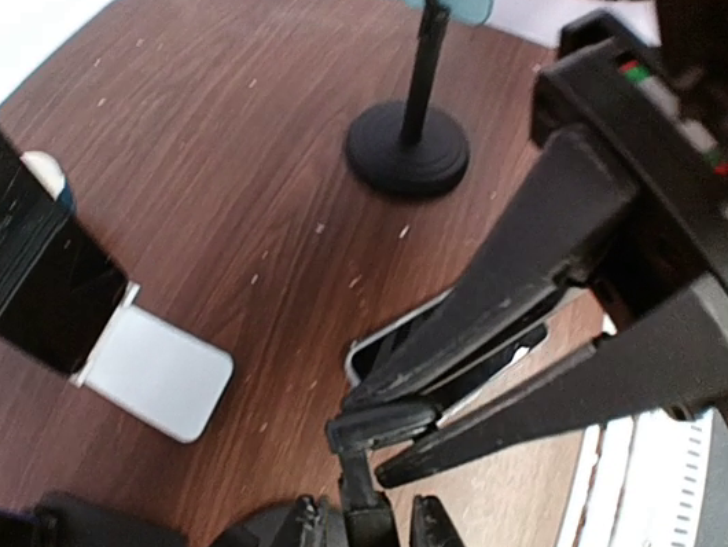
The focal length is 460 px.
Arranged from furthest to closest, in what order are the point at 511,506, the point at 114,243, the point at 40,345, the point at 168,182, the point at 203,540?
the point at 168,182 > the point at 114,243 > the point at 511,506 > the point at 203,540 > the point at 40,345

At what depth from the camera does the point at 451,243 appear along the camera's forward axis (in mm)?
371

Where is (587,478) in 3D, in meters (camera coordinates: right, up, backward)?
(0.163, -0.150, -0.288)

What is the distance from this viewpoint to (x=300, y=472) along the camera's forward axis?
0.924 feet

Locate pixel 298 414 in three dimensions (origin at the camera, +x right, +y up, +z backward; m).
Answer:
(-0.044, -0.095, -0.300)

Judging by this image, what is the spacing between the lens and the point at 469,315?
8.5 centimetres

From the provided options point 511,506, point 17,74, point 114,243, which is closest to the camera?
point 511,506

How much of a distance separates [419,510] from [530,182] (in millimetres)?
67

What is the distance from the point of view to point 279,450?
0.29 m

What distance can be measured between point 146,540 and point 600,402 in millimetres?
294

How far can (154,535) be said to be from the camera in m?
0.25

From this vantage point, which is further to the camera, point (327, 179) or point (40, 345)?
point (327, 179)

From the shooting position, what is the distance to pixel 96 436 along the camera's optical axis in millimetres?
277

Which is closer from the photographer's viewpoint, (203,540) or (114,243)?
(203,540)

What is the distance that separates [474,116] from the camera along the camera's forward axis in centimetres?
44.7

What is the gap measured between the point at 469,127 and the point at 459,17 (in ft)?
0.52

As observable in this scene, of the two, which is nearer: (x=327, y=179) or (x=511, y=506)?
(x=511, y=506)

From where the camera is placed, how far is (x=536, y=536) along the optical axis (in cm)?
26.8

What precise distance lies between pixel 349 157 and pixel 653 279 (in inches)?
13.32

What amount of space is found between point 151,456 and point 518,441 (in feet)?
0.92

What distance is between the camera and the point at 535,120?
10.0 cm

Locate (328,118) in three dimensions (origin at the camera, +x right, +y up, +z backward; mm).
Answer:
(-34, 149, -428)
